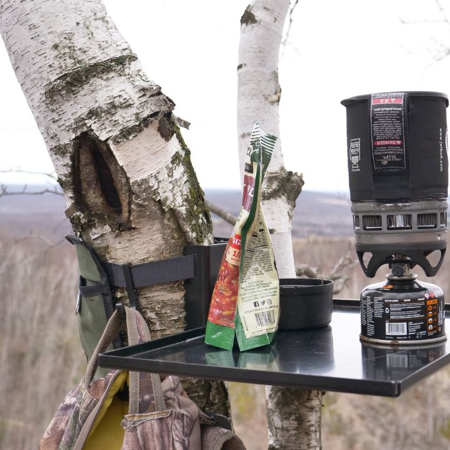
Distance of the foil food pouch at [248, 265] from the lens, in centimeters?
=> 93.0 cm
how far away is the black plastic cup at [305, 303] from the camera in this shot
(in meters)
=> 0.991 m
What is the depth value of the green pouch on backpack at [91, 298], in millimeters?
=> 1057 mm
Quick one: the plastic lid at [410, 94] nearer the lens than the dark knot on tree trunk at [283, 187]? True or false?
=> true
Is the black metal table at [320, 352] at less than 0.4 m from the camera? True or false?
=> false
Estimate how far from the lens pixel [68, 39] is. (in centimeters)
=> 101.9 cm
